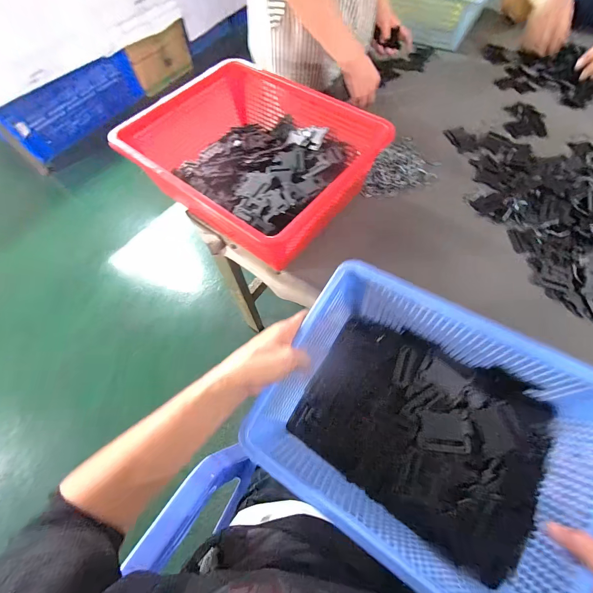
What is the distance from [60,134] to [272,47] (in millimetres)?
1997

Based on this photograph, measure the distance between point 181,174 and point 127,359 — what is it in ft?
3.19

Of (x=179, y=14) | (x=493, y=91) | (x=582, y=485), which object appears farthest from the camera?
(x=179, y=14)

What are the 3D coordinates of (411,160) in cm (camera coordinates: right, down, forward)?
(23.4, -27.7, 58.5)

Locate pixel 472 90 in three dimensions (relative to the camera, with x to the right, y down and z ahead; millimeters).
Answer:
(429, -502, 702)

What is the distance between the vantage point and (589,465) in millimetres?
261

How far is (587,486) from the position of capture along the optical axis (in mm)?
252

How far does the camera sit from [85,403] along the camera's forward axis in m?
1.15

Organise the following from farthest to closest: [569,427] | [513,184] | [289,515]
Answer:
[513,184] > [289,515] > [569,427]

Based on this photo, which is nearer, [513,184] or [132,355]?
[513,184]

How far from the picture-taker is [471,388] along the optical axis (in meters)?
0.33

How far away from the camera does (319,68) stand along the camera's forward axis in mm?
656

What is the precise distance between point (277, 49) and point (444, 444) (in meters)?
0.78

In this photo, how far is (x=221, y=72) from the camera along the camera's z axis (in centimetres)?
58.2

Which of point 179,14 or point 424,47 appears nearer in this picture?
point 424,47

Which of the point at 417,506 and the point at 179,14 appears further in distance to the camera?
the point at 179,14

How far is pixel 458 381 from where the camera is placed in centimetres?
33.3

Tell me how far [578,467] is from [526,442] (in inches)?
1.58

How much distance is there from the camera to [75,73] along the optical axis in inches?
69.97

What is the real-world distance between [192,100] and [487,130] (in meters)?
0.64

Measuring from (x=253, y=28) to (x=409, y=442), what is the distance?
2.822 feet

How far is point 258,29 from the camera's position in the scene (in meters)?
0.63

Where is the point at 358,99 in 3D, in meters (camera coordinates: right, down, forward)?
(0.146, -0.462, 0.674)
